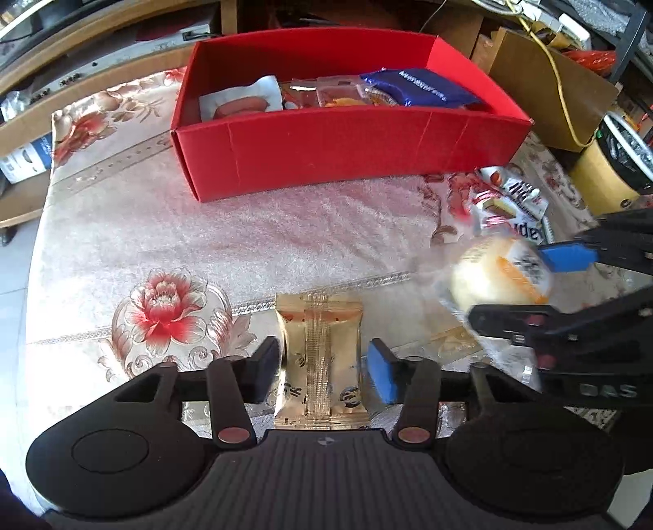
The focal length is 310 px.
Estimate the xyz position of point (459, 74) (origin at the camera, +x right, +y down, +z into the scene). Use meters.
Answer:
(0.150, -0.224, 0.264)

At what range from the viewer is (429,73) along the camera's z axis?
25.3 cm

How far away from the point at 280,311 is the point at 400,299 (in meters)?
0.078

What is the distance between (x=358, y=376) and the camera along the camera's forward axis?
0.148m

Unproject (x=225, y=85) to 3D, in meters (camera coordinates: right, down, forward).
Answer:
(-0.112, -0.213, 0.283)

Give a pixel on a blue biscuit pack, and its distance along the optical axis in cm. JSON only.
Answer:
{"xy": [420, 87], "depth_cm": 23.5}

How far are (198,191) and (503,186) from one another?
0.815 ft

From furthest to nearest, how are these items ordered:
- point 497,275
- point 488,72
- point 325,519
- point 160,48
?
1. point 488,72
2. point 160,48
3. point 497,275
4. point 325,519

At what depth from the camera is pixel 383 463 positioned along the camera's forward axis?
0.052 m

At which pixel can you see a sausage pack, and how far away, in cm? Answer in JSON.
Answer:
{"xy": [241, 104], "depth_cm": 21.2}

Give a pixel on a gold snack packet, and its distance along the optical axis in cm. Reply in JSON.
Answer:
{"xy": [320, 359], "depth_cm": 14.7}

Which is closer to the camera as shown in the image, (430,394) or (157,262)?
(430,394)

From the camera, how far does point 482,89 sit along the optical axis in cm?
24.0

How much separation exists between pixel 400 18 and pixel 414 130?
0.427 meters

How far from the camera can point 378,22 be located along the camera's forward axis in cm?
36.6

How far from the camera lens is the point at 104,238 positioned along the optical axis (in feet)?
0.623

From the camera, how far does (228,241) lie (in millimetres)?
198

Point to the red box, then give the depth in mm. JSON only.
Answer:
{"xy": [347, 150], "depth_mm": 200}

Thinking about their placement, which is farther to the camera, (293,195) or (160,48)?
(160,48)

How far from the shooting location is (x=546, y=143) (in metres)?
0.518

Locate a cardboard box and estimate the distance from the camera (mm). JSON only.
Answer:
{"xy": [550, 97], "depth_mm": 399}

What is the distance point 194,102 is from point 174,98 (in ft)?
0.442
